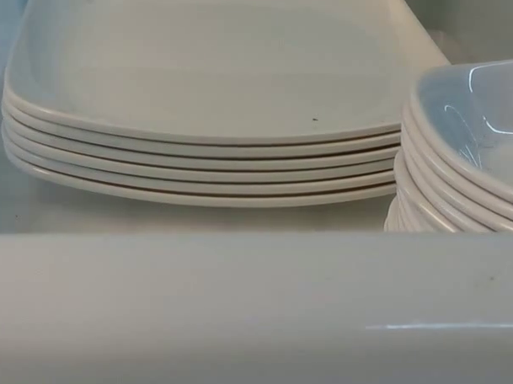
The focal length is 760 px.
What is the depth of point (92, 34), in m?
0.46
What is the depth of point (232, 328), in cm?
11.8
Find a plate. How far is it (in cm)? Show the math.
Pixel: (176, 52)
Opposite edges: (15, 44), (444, 58)
Size in the image = sqrt((444 - 15)^2 + (58 - 44)^2) = 429 px
Real size ≈ 23.3 cm
Distance from the camera = focal length * real size / size in the image = 760 * 23.3 / 429 = 41.3 cm
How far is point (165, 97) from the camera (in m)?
0.41
